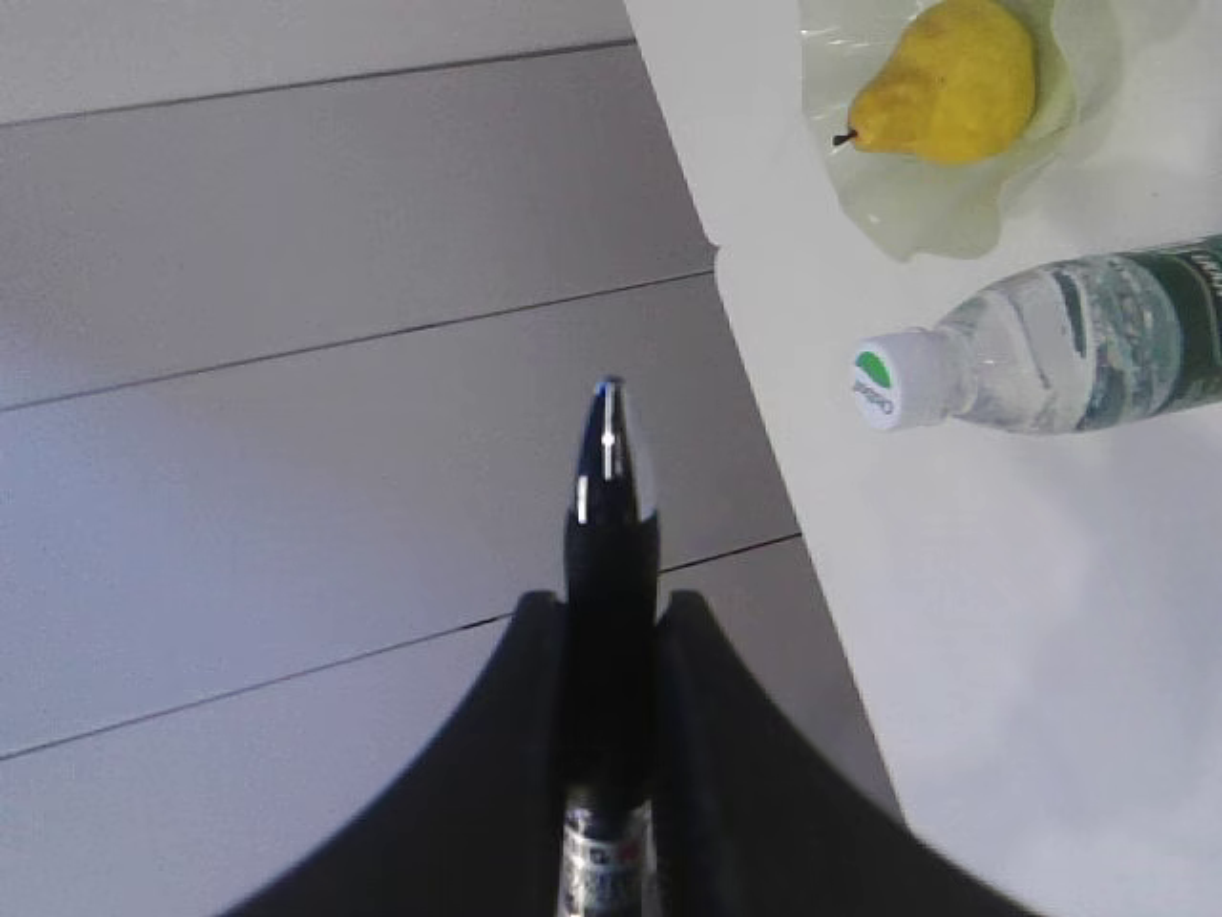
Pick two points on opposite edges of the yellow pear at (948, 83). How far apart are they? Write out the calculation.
Physical size ~ 7.6 cm
Opposite edges: (867, 83), (1037, 83)
Apparent size = 1037 - 867 = 170 px
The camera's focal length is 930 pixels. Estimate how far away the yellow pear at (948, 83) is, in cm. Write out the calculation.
Distance = focal length * physical size / apparent size = 930 * 7.6 / 170 = 41.6 cm
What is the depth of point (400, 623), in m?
1.201
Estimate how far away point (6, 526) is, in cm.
117.2
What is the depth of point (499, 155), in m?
1.471
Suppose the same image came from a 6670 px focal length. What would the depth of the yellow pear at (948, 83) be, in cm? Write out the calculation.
Distance = focal length * physical size / apparent size = 6670 * 7.6 / 170 = 298.2 cm
